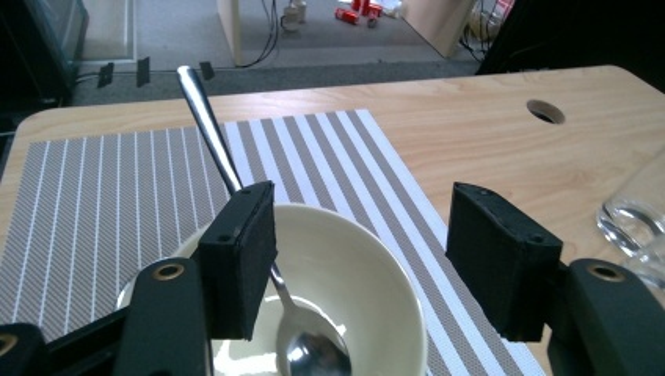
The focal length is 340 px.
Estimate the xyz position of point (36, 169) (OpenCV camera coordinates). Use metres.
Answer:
(-0.222, -0.013, 0.254)

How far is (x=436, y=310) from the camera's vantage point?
0.754ft

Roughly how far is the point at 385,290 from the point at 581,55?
1.463 meters

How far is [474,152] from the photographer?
34.8cm

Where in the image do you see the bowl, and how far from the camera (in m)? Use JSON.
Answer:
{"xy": [369, 274], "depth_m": 0.180}

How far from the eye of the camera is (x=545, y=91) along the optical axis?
46.0cm

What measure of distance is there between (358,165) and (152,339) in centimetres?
26.9

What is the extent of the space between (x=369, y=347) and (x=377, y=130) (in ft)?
0.728

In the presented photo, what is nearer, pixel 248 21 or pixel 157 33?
pixel 157 33

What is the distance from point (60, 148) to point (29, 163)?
2.3cm

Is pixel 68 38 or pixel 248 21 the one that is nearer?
pixel 68 38

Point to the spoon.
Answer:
(223, 160)

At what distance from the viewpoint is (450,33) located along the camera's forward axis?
184.3 centimetres

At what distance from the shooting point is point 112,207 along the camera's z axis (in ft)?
0.798

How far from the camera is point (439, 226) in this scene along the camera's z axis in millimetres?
278

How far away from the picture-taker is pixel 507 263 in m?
0.073

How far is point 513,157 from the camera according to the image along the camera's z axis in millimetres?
353

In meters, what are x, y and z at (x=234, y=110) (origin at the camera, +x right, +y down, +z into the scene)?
(-0.095, -0.076, 0.335)

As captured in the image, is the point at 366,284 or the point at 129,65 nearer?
the point at 366,284
